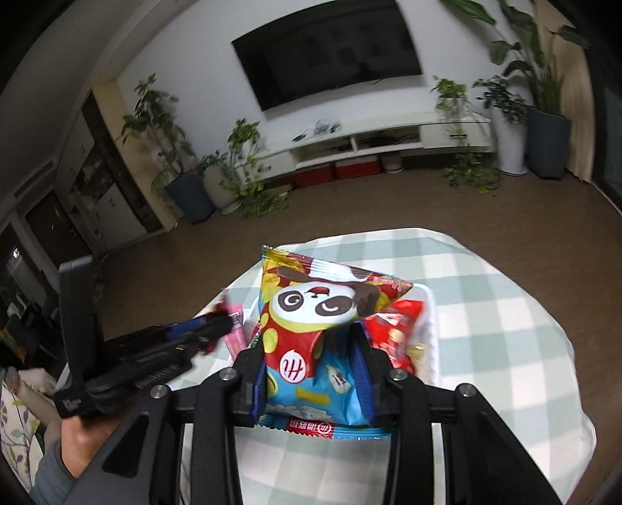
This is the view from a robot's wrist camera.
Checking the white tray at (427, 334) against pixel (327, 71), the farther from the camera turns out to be pixel (327, 71).
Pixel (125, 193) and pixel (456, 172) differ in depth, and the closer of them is pixel (456, 172).
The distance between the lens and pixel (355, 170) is 5.8 ft.
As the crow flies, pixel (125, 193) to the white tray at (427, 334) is 11.6 ft.
